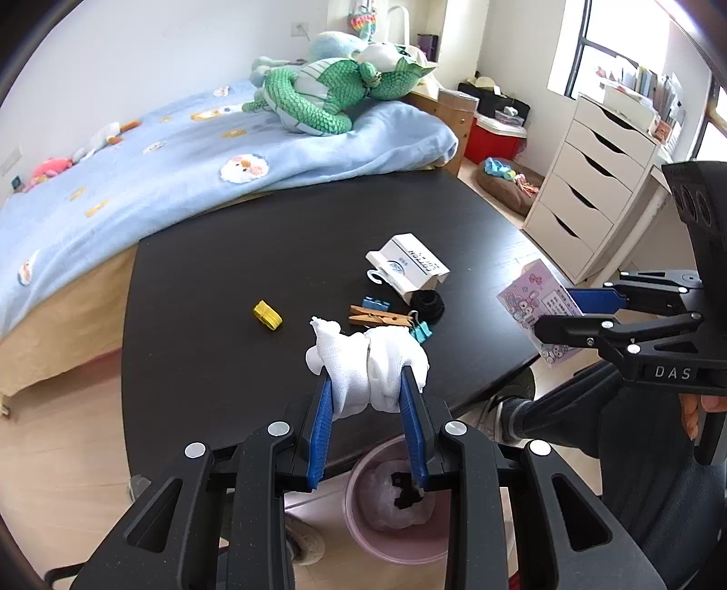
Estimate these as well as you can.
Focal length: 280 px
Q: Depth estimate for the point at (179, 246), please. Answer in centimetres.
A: 32.9 centimetres
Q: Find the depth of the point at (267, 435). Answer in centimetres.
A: 7.4 centimetres
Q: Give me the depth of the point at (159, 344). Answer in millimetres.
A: 240 millimetres
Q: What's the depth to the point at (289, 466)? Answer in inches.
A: 2.7 inches
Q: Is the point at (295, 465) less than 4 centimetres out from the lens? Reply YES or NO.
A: NO
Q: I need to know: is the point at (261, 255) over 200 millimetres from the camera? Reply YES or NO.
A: YES
